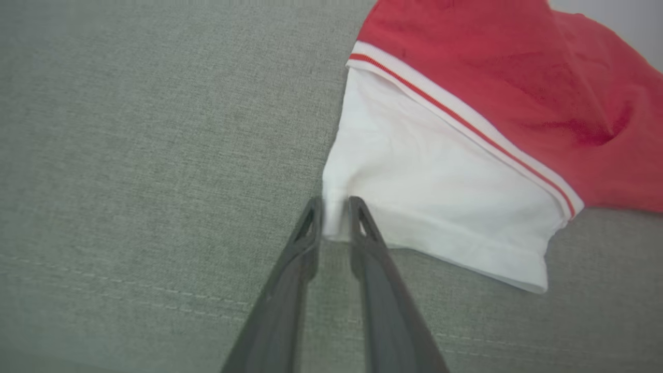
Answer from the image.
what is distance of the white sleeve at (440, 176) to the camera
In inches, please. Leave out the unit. 5.6
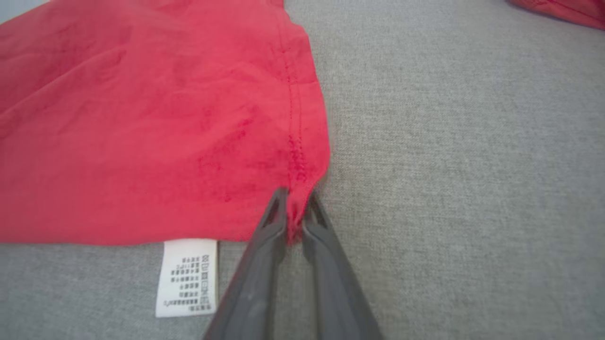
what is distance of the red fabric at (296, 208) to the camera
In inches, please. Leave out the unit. 3.7
